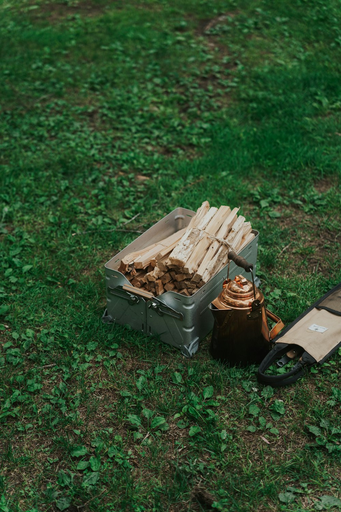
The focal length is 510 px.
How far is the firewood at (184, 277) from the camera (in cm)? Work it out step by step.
Edges: (173, 278), (192, 275)
Real size ≈ 14.3 cm
Size in the image = √((192 - 173)² + (278 - 275)²) = 19 px
Depth = focal length · real size / size in the image = 510 · 14.3 / 19 = 383.8 cm
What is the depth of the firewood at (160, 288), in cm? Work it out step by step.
Edges: (157, 279), (161, 294)
Real size ≈ 11.6 cm
Size in the image = √((161 - 157)² + (294 - 279)²) = 16 px
Depth = focal length · real size / size in the image = 510 · 11.6 / 16 = 369.8 cm
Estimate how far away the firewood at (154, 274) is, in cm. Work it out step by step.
Edges: (148, 280), (160, 269)
Real size ≈ 12.0 cm
Size in the image = √((160 - 148)² + (280 - 269)²) = 16 px
Depth = focal length · real size / size in the image = 510 · 12.0 / 16 = 382.5 cm
